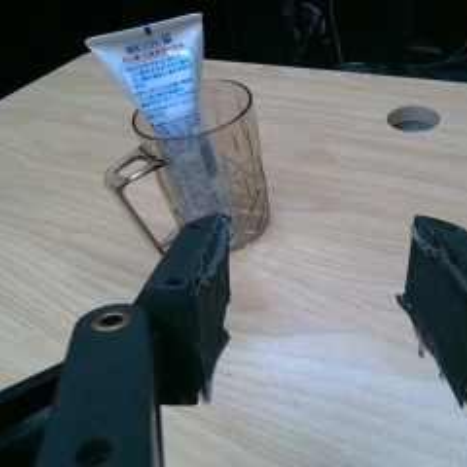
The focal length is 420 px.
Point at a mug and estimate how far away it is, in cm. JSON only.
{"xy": [224, 141], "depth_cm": 25.0}
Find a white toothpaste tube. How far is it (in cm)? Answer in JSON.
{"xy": [150, 53], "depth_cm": 23.1}
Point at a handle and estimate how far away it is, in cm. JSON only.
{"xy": [115, 179], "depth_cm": 25.2}
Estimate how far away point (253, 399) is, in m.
0.23
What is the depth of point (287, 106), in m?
0.46
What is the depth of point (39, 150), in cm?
46.2
